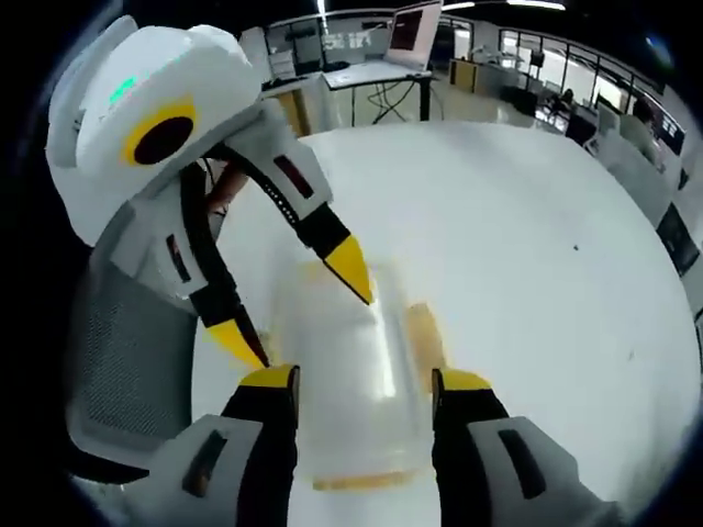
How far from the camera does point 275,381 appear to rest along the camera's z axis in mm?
88

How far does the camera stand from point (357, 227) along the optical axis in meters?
0.325

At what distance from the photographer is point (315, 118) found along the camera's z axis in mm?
1772

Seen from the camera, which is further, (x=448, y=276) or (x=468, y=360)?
(x=448, y=276)

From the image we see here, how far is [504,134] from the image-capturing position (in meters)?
0.517

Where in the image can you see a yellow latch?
[423,329]

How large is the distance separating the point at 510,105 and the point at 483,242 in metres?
4.910

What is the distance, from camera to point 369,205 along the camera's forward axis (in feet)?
1.147

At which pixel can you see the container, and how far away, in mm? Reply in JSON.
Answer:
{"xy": [352, 384], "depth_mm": 208}

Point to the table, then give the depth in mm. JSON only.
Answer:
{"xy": [527, 264], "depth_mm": 261}

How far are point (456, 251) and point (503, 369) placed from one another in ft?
0.520

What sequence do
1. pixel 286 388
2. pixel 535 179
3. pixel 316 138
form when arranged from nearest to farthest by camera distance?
pixel 286 388 → pixel 535 179 → pixel 316 138

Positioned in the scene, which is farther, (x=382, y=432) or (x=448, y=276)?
(x=448, y=276)

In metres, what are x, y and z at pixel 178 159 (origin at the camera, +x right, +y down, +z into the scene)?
(-0.074, -0.044, 0.066)

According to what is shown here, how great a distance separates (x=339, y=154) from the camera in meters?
0.463

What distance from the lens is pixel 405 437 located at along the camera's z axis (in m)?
0.172

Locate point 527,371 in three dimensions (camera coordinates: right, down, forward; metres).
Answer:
(0.182, 0.114, 0.185)

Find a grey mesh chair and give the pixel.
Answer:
(121, 362)

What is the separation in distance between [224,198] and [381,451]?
24.3cm

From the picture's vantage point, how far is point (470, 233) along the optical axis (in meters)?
0.300

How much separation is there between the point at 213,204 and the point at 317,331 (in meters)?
0.170
